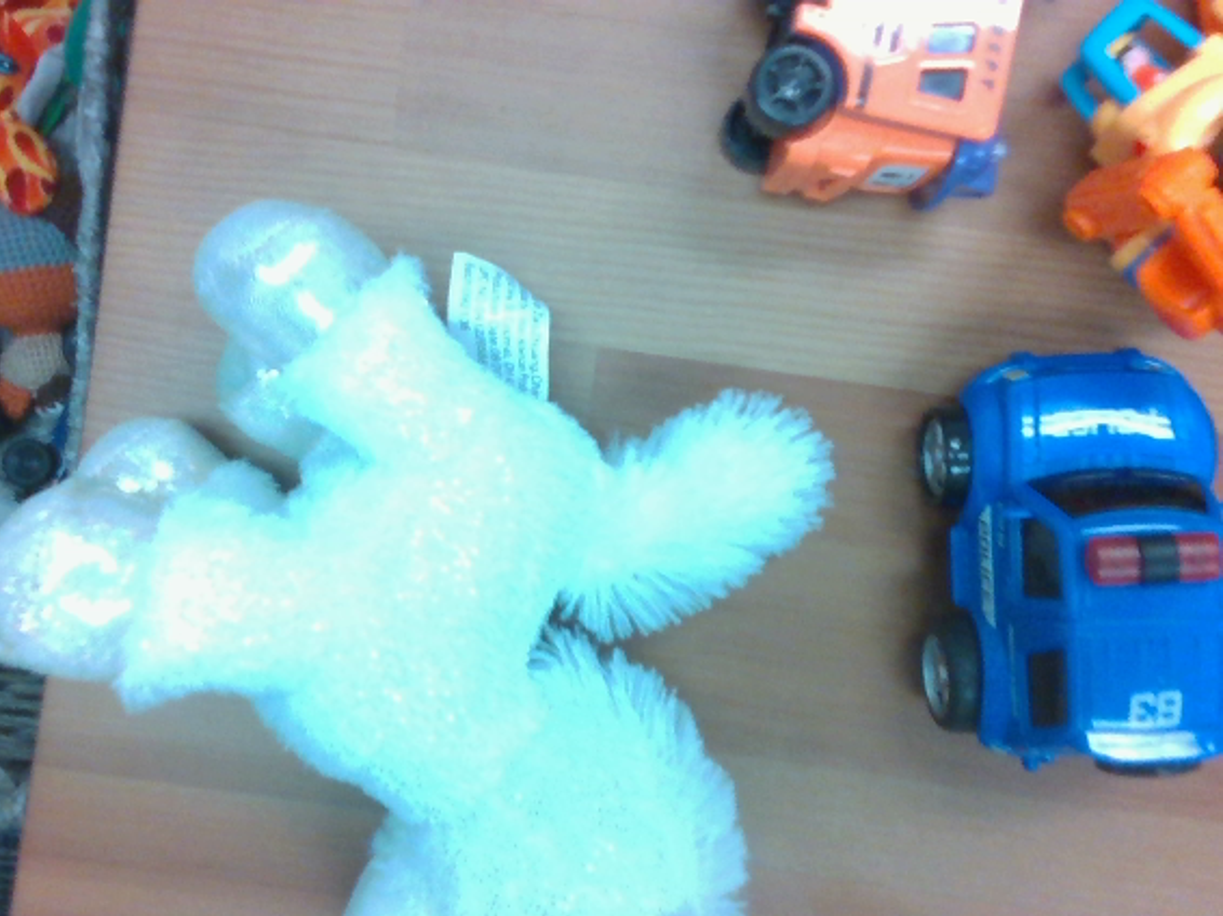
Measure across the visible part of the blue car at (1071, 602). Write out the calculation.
Real size ≈ 9.5 cm
Opposite edges: (1067, 356), (1074, 751)
Size in pixels = sqrt((1074 - 1067)^2 + (751 - 356)^2) = 395 px
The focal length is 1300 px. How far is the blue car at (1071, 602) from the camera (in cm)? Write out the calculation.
Distance from the camera = focal length * real size / size in pixels = 1300 * 9.5 / 395 = 31.3 cm
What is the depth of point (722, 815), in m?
0.305
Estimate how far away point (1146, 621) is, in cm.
28.8
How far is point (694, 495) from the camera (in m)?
0.307
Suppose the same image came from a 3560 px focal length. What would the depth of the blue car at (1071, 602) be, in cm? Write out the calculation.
Distance from the camera = focal length * real size / size in pixels = 3560 * 9.5 / 395 = 85.6 cm
